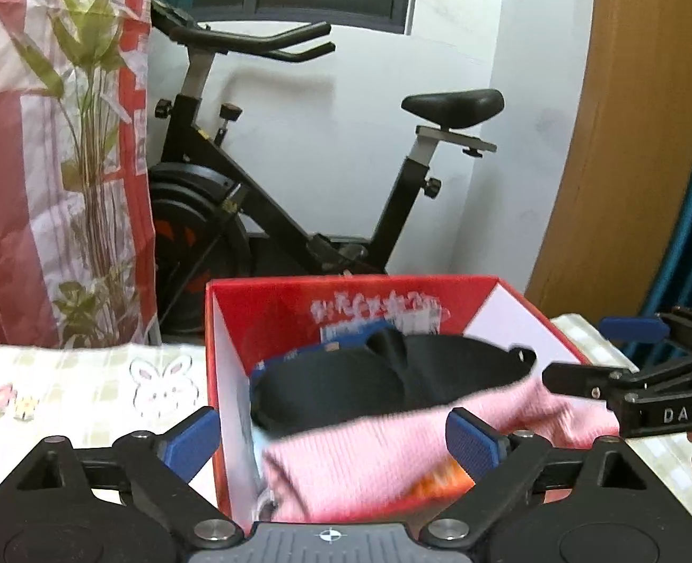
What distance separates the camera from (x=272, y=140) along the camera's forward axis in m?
1.17

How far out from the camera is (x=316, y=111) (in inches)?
44.73

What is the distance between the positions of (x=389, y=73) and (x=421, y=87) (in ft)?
0.35

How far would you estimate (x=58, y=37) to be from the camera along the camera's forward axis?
1.309 feet

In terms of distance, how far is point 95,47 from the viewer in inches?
19.73

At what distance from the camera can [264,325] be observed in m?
0.36

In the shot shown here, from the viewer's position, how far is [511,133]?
99.0 centimetres

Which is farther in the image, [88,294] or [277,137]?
[277,137]

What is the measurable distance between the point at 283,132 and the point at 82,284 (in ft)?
2.53

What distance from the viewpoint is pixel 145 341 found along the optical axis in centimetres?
89.8

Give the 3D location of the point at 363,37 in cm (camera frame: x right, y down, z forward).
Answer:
(5.9, -74.0, 103.8)

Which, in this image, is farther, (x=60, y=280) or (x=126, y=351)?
(x=60, y=280)

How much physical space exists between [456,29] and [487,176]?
1.584ft

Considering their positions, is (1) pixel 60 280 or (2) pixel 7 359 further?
(1) pixel 60 280

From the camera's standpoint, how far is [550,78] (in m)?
0.79

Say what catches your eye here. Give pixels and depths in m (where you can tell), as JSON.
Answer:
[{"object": "wooden door", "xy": [630, 146], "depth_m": 0.576}, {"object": "checked tablecloth", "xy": [73, 384], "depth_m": 0.349}, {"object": "exercise bike", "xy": [269, 208], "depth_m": 0.993}, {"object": "pink knitted cloth", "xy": [355, 464]}, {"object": "red cardboard box", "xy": [233, 342]}]

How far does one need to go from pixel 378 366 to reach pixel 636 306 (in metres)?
0.79

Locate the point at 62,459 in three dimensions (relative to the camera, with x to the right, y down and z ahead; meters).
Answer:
(-0.066, 0.040, 0.068)
